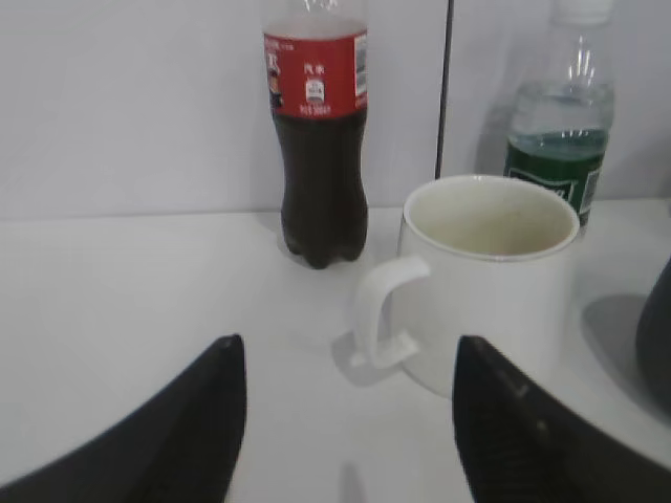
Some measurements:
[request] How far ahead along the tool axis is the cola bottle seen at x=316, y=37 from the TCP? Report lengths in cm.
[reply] 20.4 cm.
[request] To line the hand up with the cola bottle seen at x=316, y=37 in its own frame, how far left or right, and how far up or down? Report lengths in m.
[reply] Shift 0.015 m to the left and 0.074 m up.
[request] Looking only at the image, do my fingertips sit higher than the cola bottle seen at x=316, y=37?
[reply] No.
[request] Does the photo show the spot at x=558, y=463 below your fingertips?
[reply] Yes.
